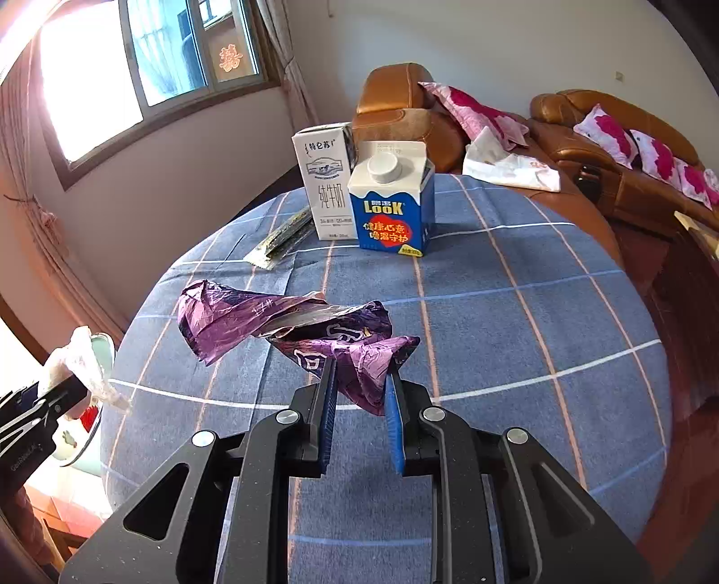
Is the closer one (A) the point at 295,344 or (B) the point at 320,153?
(A) the point at 295,344

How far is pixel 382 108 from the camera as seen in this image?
100.9 centimetres

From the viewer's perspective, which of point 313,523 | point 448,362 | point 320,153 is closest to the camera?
point 313,523

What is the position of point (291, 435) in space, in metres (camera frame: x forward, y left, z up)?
(0.071, 0.018, -0.040)

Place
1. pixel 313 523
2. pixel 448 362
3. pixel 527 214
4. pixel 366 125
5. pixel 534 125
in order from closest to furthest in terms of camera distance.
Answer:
pixel 313 523
pixel 448 362
pixel 527 214
pixel 366 125
pixel 534 125

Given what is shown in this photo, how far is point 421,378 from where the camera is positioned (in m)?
0.185

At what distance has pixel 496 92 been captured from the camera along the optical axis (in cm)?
163.8

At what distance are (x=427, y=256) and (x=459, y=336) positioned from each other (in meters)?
0.101

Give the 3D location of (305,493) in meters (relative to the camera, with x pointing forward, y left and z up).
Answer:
(0.138, 0.031, -0.123)

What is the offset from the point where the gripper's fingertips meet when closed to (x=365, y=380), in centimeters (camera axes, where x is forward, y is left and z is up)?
(-2.1, -0.3, 0.2)

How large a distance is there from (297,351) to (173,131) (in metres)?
1.611

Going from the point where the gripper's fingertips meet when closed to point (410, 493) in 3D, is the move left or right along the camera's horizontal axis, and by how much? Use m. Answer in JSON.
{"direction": "right", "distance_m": 0.031}

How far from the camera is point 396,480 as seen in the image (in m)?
0.137

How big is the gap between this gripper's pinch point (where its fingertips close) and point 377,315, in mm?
30

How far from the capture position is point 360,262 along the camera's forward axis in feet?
0.938

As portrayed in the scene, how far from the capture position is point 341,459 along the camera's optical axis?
0.500 ft

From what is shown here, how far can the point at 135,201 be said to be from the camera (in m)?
0.968

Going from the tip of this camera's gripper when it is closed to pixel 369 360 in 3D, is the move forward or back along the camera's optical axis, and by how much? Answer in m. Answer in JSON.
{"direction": "back", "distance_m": 0.022}

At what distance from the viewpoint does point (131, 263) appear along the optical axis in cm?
100.7

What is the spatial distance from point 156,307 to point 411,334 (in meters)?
0.299

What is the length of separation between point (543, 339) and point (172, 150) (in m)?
1.659

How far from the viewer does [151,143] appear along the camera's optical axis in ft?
3.148

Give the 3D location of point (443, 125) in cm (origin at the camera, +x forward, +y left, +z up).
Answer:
(97.0, -37.1, 71.1)

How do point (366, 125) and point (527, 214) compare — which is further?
point (366, 125)

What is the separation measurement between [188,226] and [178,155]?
0.416 metres

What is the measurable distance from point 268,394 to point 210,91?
6.402ft

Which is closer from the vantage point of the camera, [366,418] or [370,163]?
[366,418]
